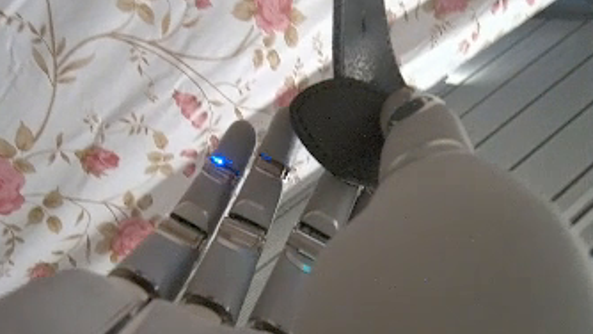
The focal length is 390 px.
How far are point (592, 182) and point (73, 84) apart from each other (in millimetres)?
1597

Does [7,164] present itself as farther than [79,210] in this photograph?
No

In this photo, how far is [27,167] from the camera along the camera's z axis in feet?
1.496

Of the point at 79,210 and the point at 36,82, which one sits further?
the point at 79,210

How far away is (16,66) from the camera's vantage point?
431 mm

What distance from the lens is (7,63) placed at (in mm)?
426

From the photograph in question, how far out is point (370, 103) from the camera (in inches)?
5.46

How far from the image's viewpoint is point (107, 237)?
0.522 meters

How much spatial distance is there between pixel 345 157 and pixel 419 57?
575mm

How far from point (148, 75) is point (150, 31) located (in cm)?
4.5

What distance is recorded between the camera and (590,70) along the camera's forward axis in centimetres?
194.7

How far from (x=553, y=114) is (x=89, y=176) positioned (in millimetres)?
1872

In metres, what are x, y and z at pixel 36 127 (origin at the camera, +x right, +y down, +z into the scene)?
(-0.295, -0.039, 0.451)

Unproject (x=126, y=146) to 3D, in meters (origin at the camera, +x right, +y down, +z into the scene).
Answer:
(-0.213, -0.021, 0.500)

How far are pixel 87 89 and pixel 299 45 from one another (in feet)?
0.909

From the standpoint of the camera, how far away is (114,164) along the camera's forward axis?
19.63 inches

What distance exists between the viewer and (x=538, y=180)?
1.504m

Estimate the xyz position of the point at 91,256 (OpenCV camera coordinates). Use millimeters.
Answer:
(-279, 114, 516)

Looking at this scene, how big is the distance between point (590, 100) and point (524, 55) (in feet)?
1.777

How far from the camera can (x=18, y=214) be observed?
46.2 centimetres
